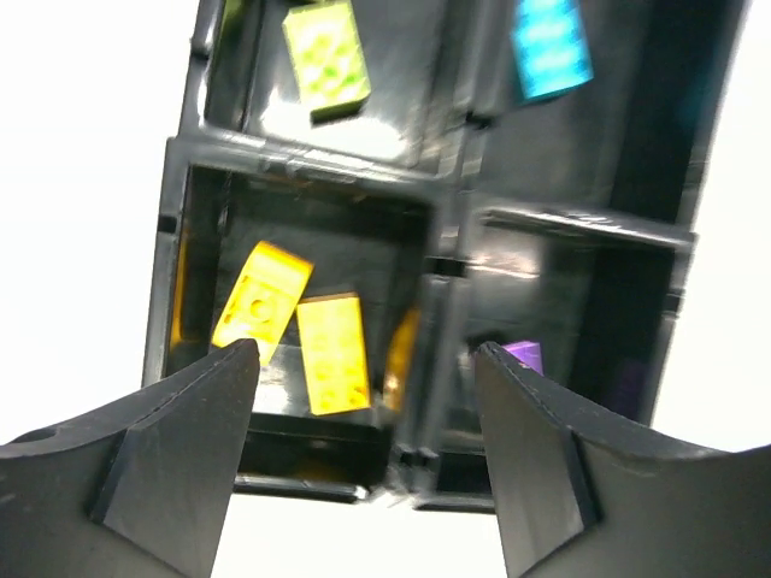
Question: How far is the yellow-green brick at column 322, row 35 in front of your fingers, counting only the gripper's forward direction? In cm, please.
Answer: Estimated 17.1 cm.

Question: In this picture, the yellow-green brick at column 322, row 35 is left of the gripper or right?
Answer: Going by the photo, left.

